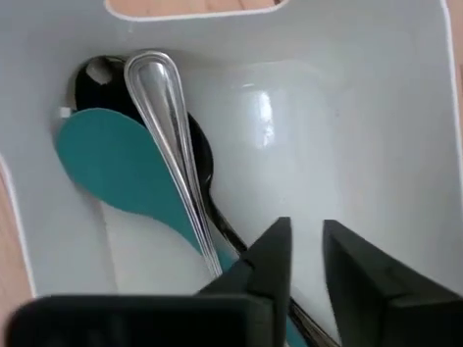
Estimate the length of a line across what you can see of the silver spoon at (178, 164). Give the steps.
Physical size ≈ 10.8 cm
Opposite edges: (144, 51), (211, 273)
Apparent size = √((211 − 144)² + (273 − 51)²) = 232 px
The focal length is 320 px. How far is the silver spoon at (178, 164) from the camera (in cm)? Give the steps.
Distance from the camera = focal length × physical size ÷ apparent size = 320 × 10.8 ÷ 232 = 14.9 cm
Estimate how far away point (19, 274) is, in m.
0.15
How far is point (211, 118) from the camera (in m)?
0.16
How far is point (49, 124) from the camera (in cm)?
14.8
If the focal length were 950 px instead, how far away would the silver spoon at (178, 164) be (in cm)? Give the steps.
Distance from the camera = focal length × physical size ÷ apparent size = 950 × 10.8 ÷ 232 = 44.2 cm
